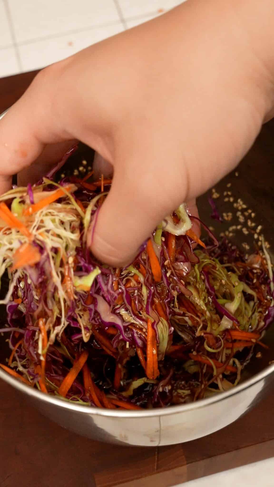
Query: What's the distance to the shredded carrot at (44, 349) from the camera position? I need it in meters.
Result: Approx. 0.352 meters.
